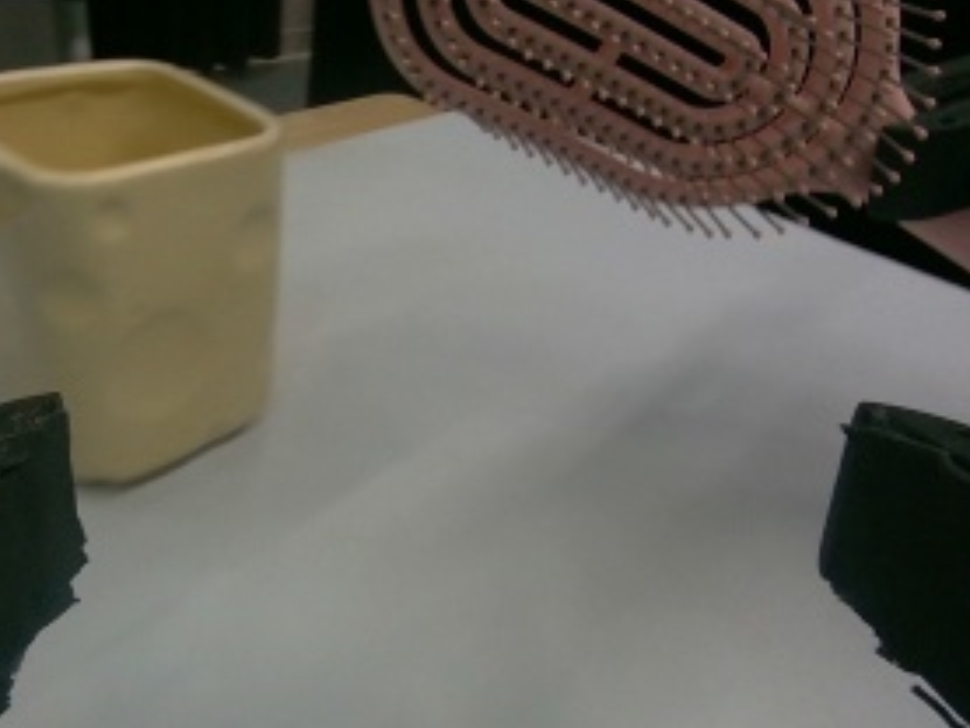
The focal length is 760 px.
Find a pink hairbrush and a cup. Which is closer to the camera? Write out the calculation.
Pink hairbrush: pixel (705, 92), depth: about 16.8 cm
Cup: pixel (138, 288), depth: about 20.7 cm
Compare the depths: 16.8 < 20.7
Answer: pink hairbrush
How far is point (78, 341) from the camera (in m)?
0.21
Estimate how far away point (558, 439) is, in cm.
30.5
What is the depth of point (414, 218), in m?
0.44
